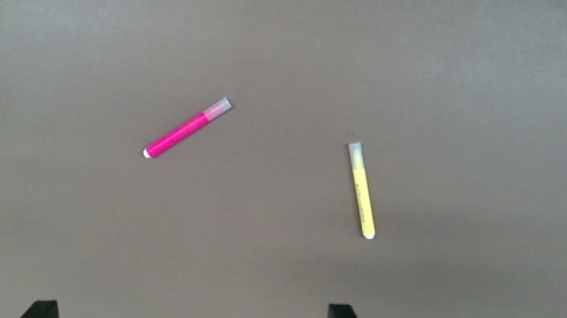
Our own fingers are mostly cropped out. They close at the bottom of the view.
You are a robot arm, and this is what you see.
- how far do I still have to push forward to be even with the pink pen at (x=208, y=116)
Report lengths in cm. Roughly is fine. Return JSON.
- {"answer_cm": 44}
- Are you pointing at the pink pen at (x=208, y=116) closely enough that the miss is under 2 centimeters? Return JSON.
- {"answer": false}
